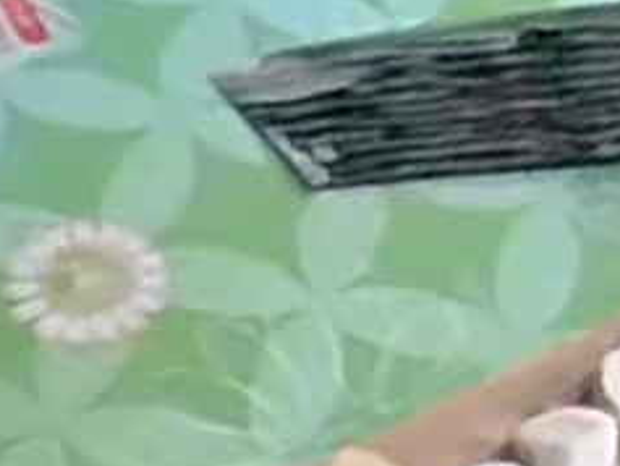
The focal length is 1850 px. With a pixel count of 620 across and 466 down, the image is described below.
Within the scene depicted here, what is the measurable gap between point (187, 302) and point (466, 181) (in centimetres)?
10.9

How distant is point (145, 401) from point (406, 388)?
0.080 meters

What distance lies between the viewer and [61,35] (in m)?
0.675

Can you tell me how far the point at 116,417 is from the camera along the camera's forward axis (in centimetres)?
57.2

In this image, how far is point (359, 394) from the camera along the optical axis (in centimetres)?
57.7

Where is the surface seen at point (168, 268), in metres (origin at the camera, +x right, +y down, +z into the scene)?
(-0.046, 0.012, 0.610)

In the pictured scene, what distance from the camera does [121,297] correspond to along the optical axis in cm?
60.2

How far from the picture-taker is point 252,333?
23.39 inches

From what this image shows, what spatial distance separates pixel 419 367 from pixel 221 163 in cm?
11.0

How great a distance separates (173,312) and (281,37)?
0.129 m

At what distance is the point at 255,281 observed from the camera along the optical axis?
1.992 ft

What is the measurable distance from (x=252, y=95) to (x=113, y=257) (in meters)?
0.086

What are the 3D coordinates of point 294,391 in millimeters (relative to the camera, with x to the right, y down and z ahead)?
(-5, 49, 579)

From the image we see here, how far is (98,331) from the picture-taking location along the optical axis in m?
0.592

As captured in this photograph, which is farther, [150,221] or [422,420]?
[150,221]

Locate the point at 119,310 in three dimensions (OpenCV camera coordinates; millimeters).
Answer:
(-60, 25, 599)

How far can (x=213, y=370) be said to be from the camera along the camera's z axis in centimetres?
58.4

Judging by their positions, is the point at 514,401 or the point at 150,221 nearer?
the point at 514,401

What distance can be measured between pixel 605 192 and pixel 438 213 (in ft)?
0.207

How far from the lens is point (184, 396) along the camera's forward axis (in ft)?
1.896
